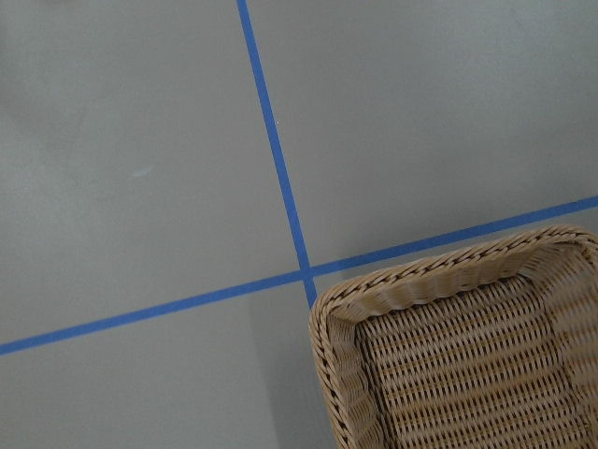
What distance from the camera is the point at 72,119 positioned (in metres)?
0.471

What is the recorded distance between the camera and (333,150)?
445 mm

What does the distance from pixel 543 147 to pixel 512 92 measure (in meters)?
0.065

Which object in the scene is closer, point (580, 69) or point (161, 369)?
point (161, 369)

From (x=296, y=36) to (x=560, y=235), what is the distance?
1.071 feet

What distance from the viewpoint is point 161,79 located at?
0.473 meters

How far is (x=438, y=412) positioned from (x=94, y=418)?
1.027ft

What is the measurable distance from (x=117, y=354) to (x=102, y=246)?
4.26 inches

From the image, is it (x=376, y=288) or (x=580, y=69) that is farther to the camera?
(x=580, y=69)

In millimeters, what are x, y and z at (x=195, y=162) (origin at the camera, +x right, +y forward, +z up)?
(-108, 452, 67)

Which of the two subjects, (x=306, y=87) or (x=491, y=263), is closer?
(x=491, y=263)

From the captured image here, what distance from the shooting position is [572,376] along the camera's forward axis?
0.363 meters

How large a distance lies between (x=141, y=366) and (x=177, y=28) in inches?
14.22

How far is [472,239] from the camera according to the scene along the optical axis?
0.418 metres

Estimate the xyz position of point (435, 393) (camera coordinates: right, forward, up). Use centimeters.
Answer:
(11.7, 37.2, -14.3)

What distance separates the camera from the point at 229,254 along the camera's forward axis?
431 mm

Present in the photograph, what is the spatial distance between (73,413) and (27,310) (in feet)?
0.371

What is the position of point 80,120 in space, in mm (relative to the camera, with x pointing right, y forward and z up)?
(-237, 470, 115)

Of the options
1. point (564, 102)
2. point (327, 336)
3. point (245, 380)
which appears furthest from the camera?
point (564, 102)

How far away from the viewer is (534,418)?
362mm

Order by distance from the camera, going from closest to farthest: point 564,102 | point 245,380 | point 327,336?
point 327,336, point 245,380, point 564,102

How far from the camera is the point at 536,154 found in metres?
0.430

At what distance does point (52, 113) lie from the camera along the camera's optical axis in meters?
0.474
